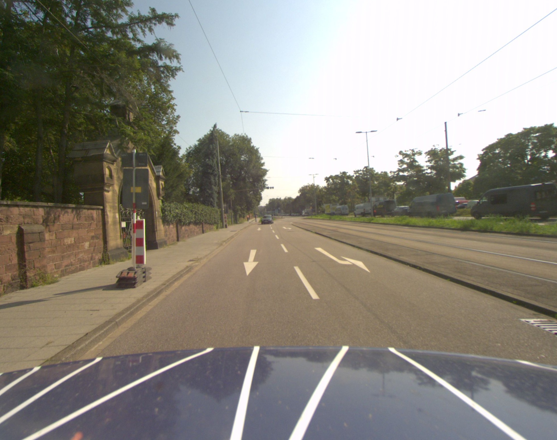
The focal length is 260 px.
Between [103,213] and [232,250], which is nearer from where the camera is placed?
[103,213]

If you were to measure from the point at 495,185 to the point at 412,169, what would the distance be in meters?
21.6

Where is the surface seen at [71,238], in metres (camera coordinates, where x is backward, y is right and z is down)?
(-6.87, -5.83, 0.50)

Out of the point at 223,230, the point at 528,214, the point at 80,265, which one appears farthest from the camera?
the point at 223,230

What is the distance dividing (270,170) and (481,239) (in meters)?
37.4

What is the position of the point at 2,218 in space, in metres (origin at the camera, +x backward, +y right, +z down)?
(-4.98, -5.75, -0.04)

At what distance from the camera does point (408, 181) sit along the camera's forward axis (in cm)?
3714

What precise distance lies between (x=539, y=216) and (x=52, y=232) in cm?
2713

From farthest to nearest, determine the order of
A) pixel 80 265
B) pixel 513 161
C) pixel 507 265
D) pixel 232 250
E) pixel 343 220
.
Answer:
pixel 513 161 → pixel 343 220 → pixel 232 250 → pixel 507 265 → pixel 80 265

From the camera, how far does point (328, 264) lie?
902 cm

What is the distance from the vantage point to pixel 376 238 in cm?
1545

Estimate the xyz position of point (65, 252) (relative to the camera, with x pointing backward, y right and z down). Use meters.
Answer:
(-6.66, -5.79, 0.87)

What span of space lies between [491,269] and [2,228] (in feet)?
38.2

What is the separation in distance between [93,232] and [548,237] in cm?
1655

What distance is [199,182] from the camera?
42884mm

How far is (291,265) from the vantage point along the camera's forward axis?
904 centimetres

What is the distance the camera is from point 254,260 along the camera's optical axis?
9.98 m

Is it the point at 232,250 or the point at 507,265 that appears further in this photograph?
the point at 232,250

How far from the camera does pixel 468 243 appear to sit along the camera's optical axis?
12.0 meters

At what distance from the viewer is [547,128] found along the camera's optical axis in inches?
1784

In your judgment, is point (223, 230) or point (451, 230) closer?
point (451, 230)

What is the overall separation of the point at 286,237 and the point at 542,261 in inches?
530

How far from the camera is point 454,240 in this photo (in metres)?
13.2
